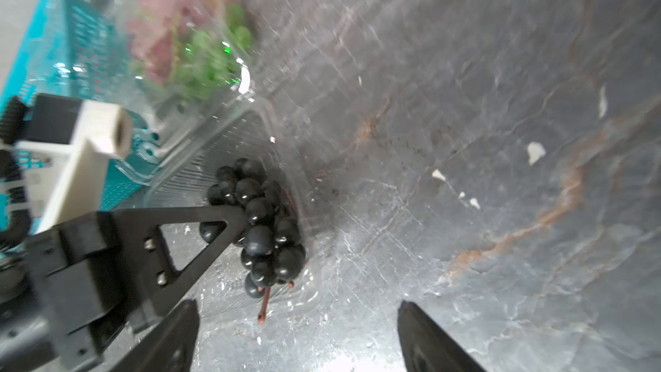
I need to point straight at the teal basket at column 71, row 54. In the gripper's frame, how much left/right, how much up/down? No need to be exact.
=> Left by 235 mm / up by 76 mm
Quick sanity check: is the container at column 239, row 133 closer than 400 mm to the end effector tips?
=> Yes
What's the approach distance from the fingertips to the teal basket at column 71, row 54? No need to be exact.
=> 207 mm
